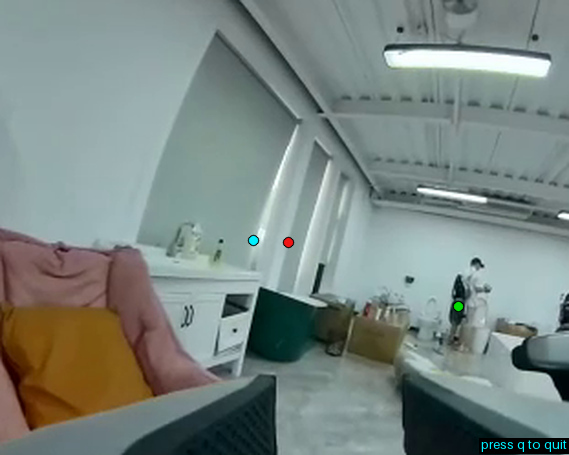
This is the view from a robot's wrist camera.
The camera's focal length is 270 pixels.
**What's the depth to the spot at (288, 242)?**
~3.43 m.

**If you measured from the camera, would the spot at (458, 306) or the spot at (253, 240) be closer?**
The spot at (253, 240).

